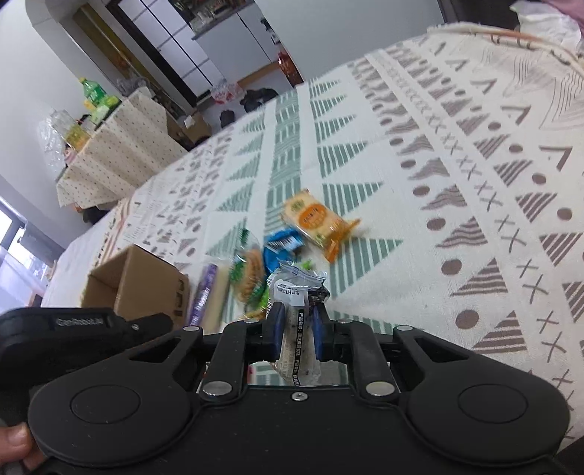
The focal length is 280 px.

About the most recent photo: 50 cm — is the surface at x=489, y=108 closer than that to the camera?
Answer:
Yep.
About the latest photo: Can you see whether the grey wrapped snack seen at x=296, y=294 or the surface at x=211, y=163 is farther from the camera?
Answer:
surface at x=211, y=163
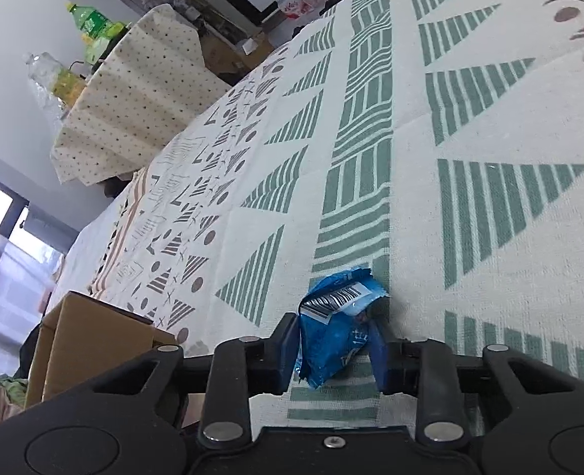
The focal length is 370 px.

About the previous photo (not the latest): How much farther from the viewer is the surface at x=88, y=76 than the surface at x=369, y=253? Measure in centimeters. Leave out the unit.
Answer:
100.1
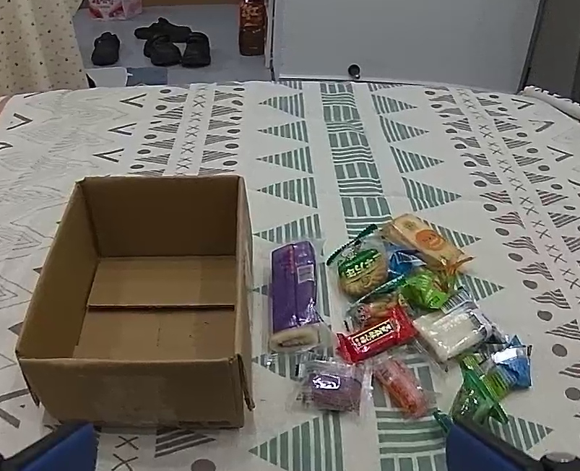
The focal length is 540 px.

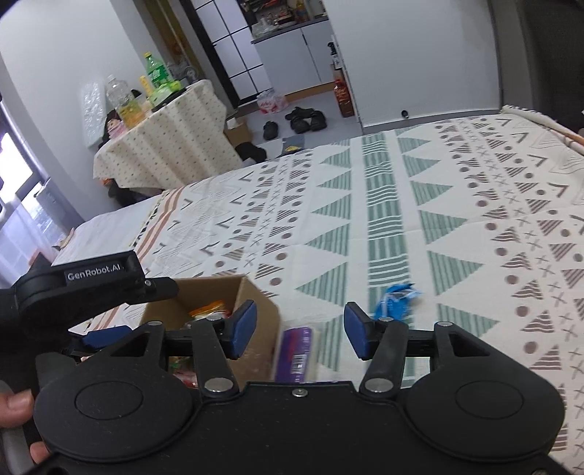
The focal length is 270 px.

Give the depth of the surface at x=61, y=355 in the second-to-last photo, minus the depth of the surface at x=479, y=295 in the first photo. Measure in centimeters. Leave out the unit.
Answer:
22.5
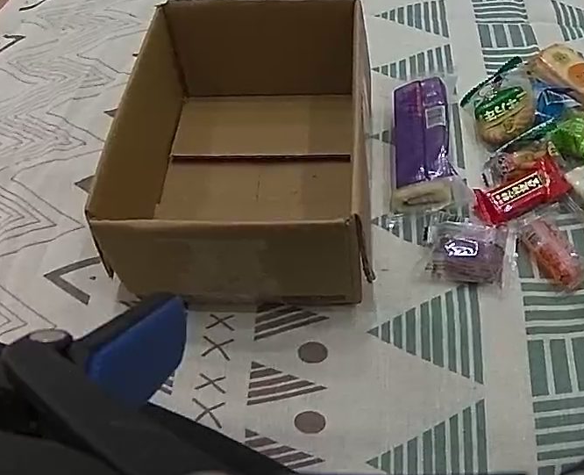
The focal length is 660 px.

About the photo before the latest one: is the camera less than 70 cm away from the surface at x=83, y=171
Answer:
Nope.
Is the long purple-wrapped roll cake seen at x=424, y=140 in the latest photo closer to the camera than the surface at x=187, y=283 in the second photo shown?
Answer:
Nope.
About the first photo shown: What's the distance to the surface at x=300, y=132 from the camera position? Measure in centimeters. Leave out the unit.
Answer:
44.3
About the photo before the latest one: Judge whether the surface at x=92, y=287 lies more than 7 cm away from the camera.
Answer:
Yep.
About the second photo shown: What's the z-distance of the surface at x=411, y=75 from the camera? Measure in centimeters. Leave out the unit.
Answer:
23.3
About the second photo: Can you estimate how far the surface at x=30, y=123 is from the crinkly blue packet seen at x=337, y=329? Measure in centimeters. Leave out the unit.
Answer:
198.2
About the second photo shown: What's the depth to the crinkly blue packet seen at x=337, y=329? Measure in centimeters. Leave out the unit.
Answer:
12.8
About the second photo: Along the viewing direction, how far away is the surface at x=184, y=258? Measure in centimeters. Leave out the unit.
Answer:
36.4
